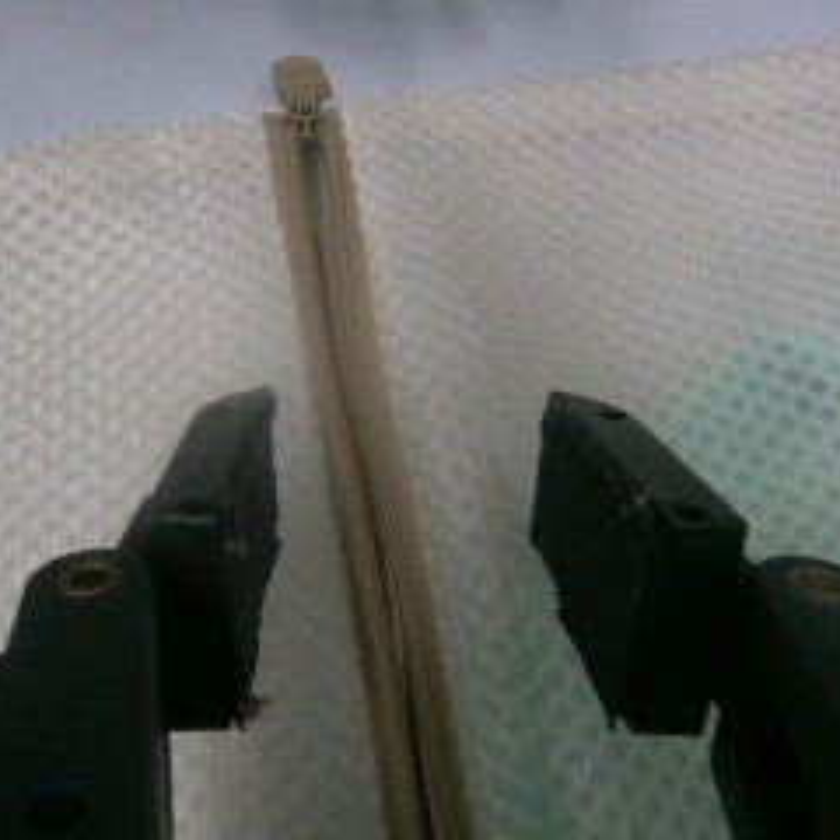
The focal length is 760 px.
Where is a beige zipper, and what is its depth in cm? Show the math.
Location: (362, 509)
Edges: (326, 456), (398, 444)
Size in pixels = √((398 - 326)² + (456 - 444)²) = 73 px
Real size ≈ 1.3 cm
Depth = focal length × real size / size in pixels = 760 × 1.3 / 73 = 13.5 cm
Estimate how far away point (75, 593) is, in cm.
6.7
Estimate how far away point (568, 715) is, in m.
0.11
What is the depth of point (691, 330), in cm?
14.5
